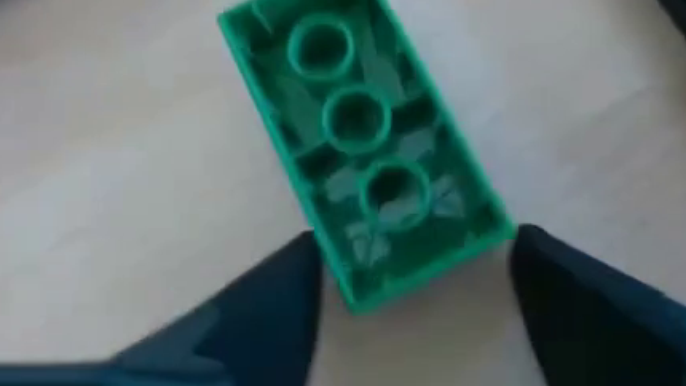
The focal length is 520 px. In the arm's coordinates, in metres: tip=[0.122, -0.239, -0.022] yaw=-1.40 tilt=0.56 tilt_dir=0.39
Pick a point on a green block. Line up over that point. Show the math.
Green block: at (358, 149)
Where the gripper would land: (424, 254)
Offset right in the image ≈ -0.012 m
Offset up in the image ≈ 0.018 m
Image right, in the arm's axes = (cos(yaw), sin(yaw)) = (cos(-1.40), sin(-1.40)) = (0.170, -0.985)
Image up, in the arm's axes = (-sin(yaw), cos(yaw)) = (0.985, 0.170)
Move = offset right × image right + offset up × image up = -0.012 × (0.170, -0.985) + 0.018 × (0.985, 0.170) = (0.016, 0.015) m
New position = tip + move = (0.122, -0.239) + (0.016, 0.015) = (0.138, -0.224) m
Length of the move = √(0.016² + 0.015²) = 0.022 m
Lined up before the move (within 0.02 m)? 0.022 ≥ 0.02, so no
